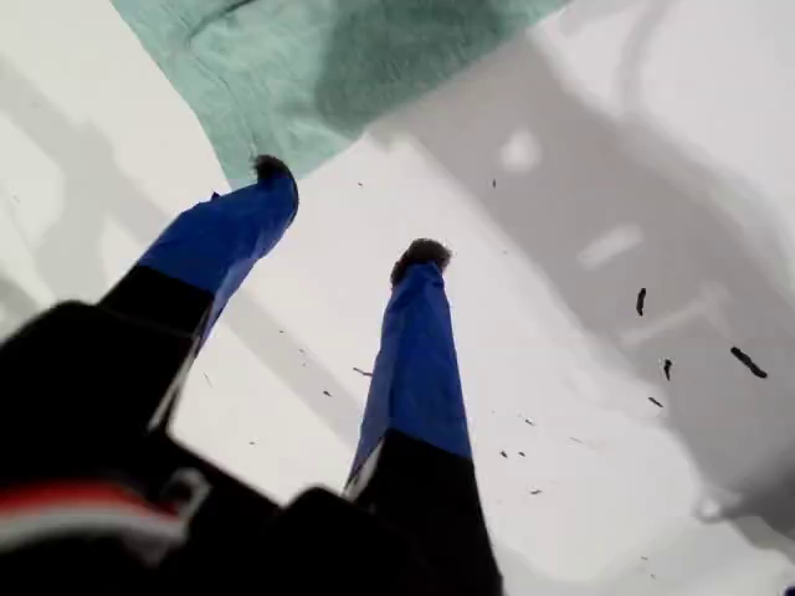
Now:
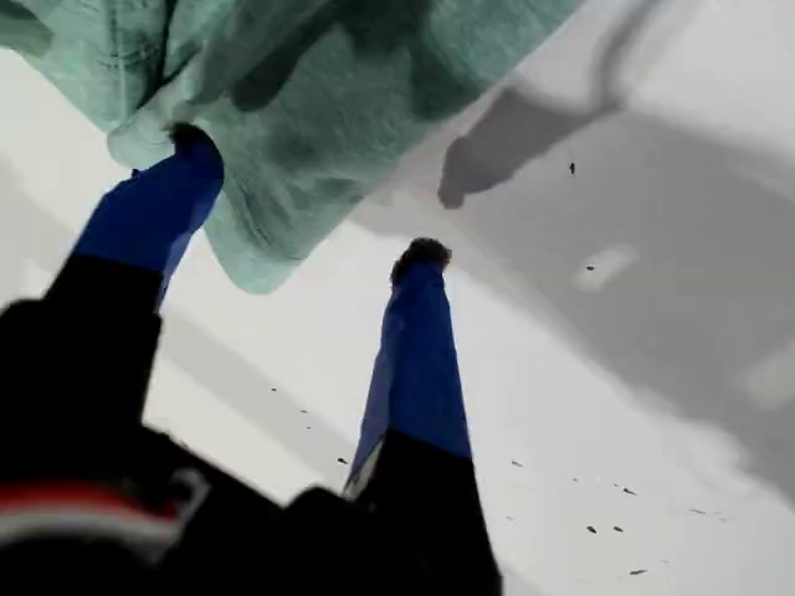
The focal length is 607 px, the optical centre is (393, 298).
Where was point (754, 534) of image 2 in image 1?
[612, 458]
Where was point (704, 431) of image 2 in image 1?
[578, 374]
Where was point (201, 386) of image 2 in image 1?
[226, 327]
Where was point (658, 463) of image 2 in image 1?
[549, 399]
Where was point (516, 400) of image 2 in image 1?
[457, 346]
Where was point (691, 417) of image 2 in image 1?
[569, 363]
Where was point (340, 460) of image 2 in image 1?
[327, 393]
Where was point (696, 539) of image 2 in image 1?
[574, 462]
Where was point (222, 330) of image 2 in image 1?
[252, 282]
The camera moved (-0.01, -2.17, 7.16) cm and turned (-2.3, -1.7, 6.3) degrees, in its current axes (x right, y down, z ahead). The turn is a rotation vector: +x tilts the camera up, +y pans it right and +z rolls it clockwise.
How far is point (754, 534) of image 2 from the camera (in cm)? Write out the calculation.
Match in image 1: (612, 458)
Lens distortion: small
Without the rotation = (612, 458) rotated by (2.3, 1.7, -6.3) degrees = (646, 408)
Parallax in y = 408 - 534 = -126 px
Pixels from centre = 408 - 298 = 110 px
Depth = (focal length · move down - pixels from centre · move ahead) / parallax = (607 · (-2.17) - 110 · 7.16) / (-126) = (-1317.19 - 787.6) / (-126) = -2104.79 / (-126) = 16.7 cm
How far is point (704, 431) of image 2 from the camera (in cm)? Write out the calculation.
Match in image 1: (578, 374)
Lens distortion: small
Without the rotation = (578, 374) rotated by (2.3, 1.7, -6.3) degrees = (603, 328)
Parallax in y = 328 - 431 = -103 px
Pixels from centre = 328 - 298 = 30 px
Depth = (focal length · move down - pixels from centre · move ahead) / parallax = (607 · (-2.17) - 30 · 7.16) / (-103) = (-1317.19 - 214.8) / (-103) = -1531.99 / (-103) = 14.9 cm
